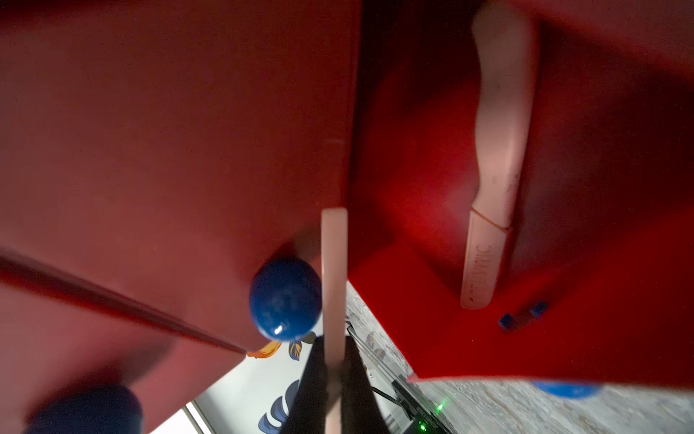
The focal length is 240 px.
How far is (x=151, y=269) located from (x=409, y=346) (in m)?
0.167

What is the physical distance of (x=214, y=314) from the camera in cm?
10.5

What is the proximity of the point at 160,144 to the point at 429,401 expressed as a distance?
465 mm

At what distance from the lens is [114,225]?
5.3 cm

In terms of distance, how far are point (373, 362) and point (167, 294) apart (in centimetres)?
61.0

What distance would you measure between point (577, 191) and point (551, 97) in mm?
32

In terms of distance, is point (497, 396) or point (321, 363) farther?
point (497, 396)

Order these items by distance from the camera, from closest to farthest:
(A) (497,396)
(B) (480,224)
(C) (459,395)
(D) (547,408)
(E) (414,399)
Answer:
(B) (480,224) → (D) (547,408) → (A) (497,396) → (C) (459,395) → (E) (414,399)

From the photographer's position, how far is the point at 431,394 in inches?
13.65

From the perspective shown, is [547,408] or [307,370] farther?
[547,408]

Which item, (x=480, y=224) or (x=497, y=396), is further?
(x=497, y=396)

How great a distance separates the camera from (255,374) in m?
0.580

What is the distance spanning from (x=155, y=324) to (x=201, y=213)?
47 mm

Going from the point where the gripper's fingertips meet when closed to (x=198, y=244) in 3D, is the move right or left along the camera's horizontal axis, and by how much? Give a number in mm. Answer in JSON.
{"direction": "left", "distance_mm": 42}

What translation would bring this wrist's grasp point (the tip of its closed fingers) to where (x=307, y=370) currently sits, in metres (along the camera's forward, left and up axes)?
(-0.020, 0.010, 0.005)

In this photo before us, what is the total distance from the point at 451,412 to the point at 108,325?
0.386m

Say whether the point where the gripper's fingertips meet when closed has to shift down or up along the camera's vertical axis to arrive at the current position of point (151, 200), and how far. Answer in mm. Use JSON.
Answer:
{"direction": "up", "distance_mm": 53}

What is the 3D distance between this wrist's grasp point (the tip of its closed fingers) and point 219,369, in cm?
8.1

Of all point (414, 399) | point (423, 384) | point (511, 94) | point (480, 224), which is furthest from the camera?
point (414, 399)

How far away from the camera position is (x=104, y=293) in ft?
0.205

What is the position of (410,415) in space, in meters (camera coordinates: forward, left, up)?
(0.443, -0.135, -0.347)

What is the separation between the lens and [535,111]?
0.081m

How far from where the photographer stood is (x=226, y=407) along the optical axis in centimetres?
55.5

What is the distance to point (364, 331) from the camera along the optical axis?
532 millimetres

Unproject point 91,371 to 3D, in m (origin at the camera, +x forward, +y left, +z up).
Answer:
(0.075, 0.076, -0.046)

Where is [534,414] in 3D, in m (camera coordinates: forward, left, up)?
(0.179, -0.146, -0.139)

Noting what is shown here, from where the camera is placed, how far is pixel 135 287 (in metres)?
0.068
